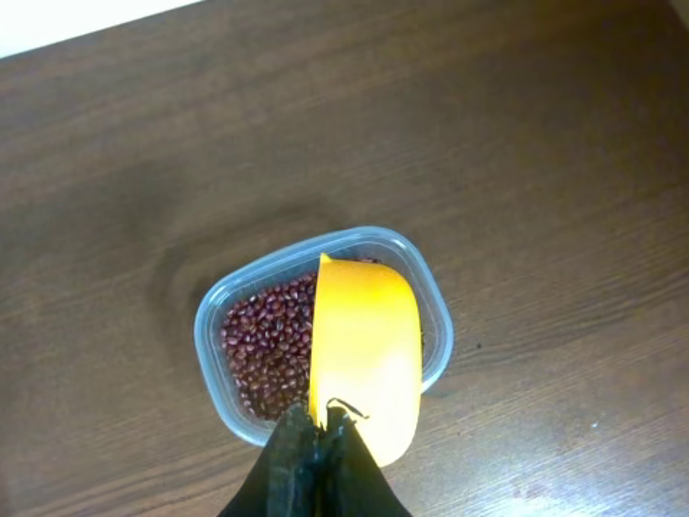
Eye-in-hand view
The camera sees pixel (673, 231) at a depth of 42.2 cm.
The camera sees pixel (583, 237) at a depth of 41.3 cm.
Measured in 3D, the distance from pixel (583, 237) to pixel (583, 441) is 16.8 cm.
Weighing pixel (293, 454) against pixel (511, 320) for camera distance, the nearer is pixel (293, 454).
From the viewpoint of this photo, pixel (511, 145) is 43.3 cm away.
From pixel (673, 231) to pixel (511, 320) it is 17.4 cm.
